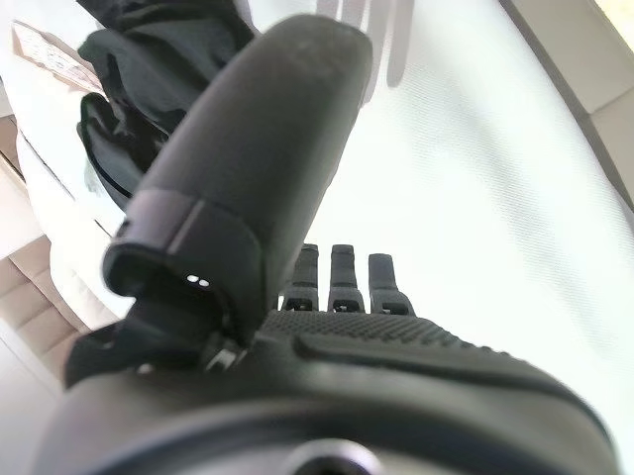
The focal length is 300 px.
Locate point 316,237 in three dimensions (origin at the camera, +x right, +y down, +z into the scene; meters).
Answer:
(0.029, 0.002, 0.375)

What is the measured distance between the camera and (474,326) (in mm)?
344

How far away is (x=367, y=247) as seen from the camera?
35.4cm

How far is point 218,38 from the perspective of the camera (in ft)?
0.991

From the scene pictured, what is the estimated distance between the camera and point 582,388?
0.323m

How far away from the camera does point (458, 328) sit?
35.2 cm

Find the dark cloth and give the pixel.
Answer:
[150, 59]

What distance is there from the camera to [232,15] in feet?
0.969

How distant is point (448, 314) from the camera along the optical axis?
350mm

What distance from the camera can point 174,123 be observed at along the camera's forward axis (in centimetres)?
35.1
